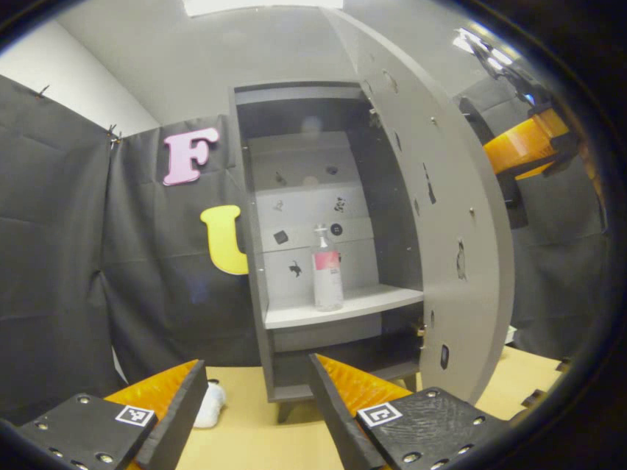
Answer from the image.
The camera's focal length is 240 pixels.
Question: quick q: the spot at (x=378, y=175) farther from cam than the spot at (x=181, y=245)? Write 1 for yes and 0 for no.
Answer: 0

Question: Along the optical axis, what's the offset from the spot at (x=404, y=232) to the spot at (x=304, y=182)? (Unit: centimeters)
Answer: 22.0 centimeters

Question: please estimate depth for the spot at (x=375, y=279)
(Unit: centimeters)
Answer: 76.4 centimeters

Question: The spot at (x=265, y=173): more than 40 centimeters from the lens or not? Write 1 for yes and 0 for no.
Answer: 1

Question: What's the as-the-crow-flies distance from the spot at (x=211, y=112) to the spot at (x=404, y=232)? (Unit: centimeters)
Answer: 272.5 centimeters

